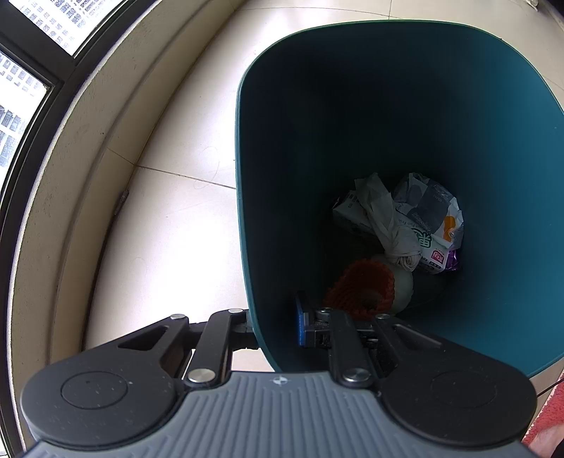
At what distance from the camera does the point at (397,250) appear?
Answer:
Approximately 0.317 m.
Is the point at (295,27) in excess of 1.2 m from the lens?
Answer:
No.
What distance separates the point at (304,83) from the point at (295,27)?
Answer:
Approximately 0.581 m.
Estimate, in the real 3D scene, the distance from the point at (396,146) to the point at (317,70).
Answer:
Approximately 0.174 m.
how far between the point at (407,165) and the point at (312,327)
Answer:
Approximately 0.310 m.
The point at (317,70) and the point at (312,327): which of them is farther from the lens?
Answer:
The point at (317,70).
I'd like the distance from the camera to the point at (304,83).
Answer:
Approximately 0.172 m.
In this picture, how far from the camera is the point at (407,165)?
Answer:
Approximately 0.328 m.
